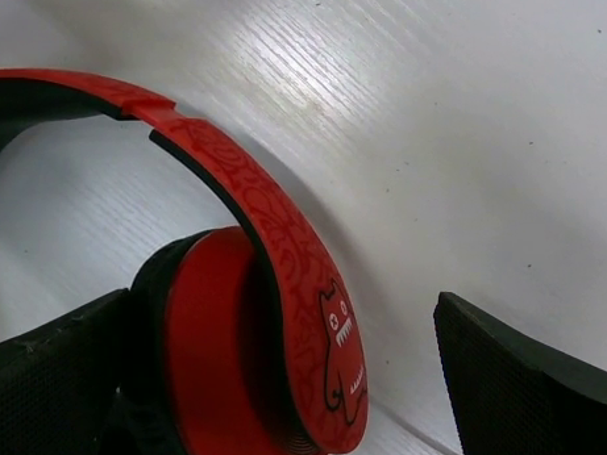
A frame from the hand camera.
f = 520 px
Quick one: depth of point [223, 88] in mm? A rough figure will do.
198 millimeters
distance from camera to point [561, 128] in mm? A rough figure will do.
183 millimeters
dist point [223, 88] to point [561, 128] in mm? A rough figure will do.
124 millimeters
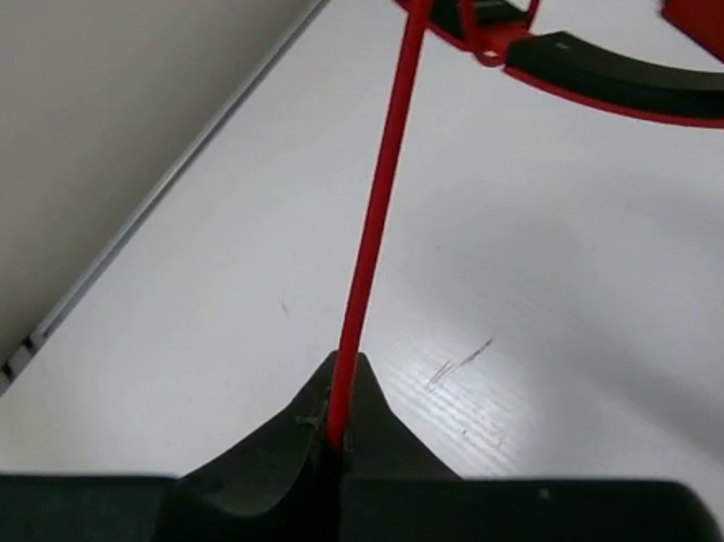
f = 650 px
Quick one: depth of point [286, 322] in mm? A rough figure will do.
464 millimeters
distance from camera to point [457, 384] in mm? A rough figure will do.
394 millimeters
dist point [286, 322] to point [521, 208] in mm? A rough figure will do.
182 millimeters
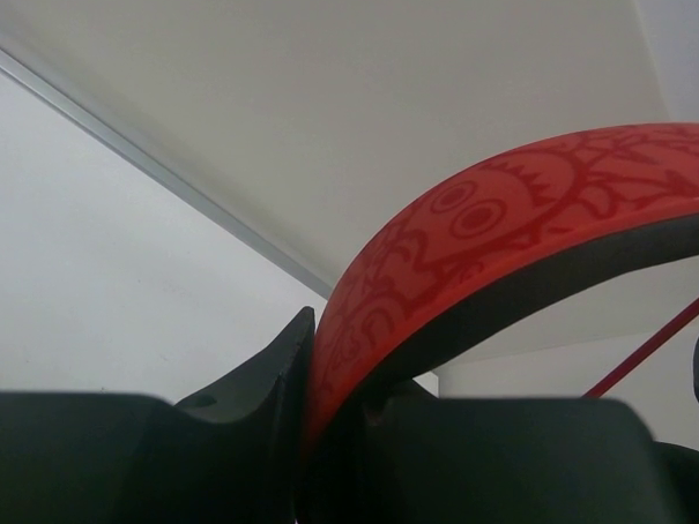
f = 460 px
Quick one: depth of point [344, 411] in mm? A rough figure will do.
76 millimeters
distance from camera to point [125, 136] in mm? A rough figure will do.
584 millimeters
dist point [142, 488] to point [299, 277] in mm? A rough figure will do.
740 millimeters
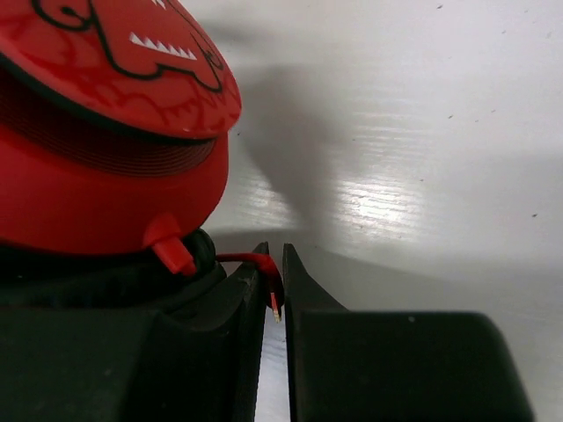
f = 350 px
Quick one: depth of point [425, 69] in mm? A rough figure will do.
132 millimeters
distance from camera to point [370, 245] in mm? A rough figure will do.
140 millimeters
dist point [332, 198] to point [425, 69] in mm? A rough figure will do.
62 millimeters
